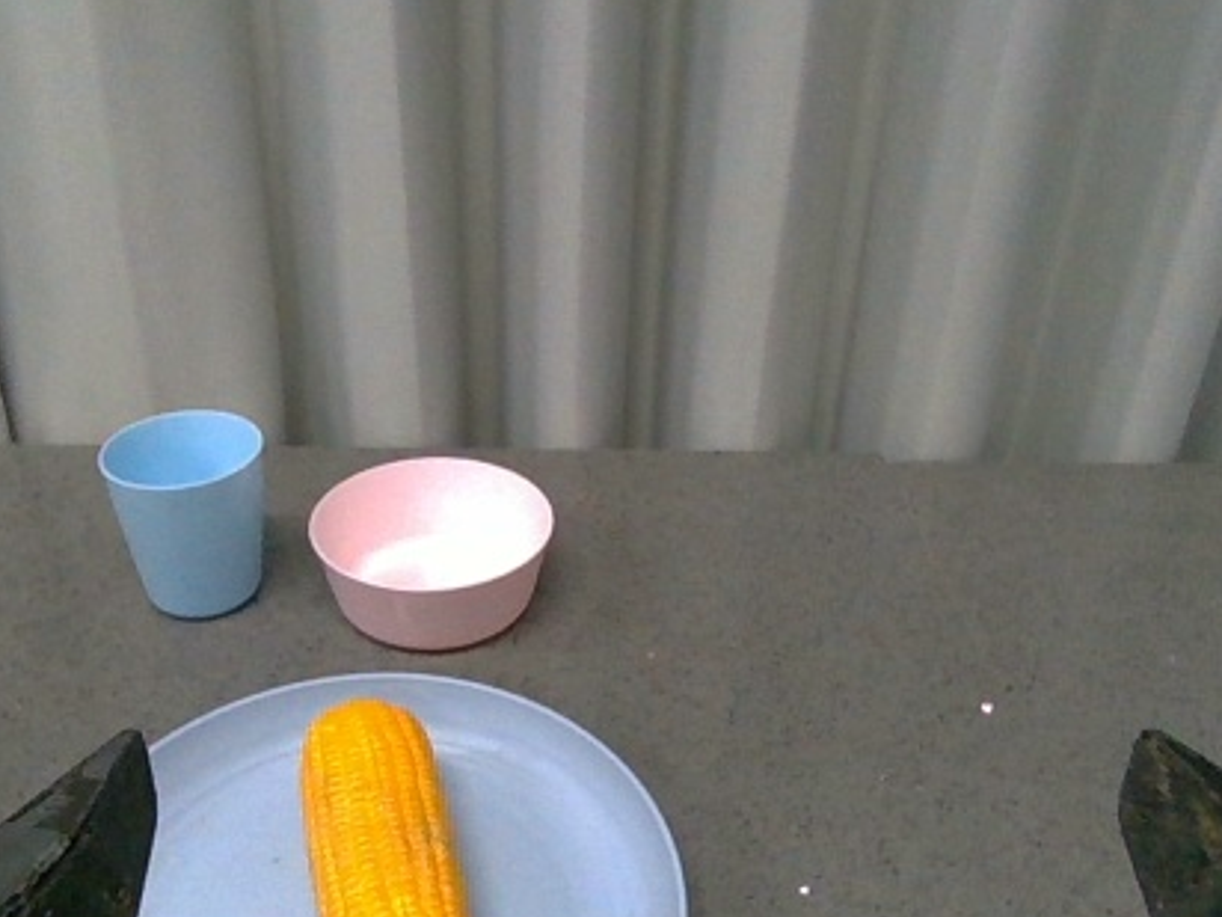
the cup/the corn farther from lens: cup
the cup grasp width (m): 0.068
max dimension of the cup (m): 0.106
